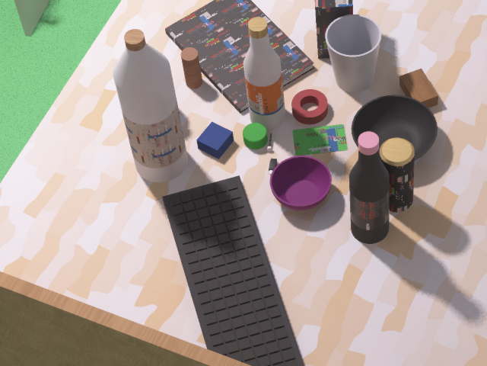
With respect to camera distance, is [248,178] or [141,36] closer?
[141,36]

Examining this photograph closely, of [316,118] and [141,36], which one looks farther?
[316,118]

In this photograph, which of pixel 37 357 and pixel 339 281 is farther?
pixel 339 281

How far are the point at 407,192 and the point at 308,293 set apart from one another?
0.222 m

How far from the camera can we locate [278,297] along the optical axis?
2.124m

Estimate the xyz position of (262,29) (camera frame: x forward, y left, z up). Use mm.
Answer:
(2150, -29, 236)

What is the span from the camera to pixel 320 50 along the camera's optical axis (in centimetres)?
238.9

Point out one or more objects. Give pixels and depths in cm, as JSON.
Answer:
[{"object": "bowl", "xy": [300, 182], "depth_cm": 225.5}, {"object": "cylinder", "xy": [192, 68], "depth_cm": 234.7}]

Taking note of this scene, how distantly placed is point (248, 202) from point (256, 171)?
7.0 cm

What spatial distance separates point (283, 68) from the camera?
2383 mm

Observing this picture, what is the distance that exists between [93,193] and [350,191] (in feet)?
1.460

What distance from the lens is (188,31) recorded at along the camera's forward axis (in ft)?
8.035

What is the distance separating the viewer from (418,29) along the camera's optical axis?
242.7cm

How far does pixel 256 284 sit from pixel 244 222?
11.7cm

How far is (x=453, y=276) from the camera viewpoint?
2136 mm

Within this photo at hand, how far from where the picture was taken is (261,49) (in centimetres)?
218.3

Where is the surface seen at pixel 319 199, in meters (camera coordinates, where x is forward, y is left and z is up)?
(2.191, -0.120, -0.026)

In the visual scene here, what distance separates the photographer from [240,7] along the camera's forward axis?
97.33 inches
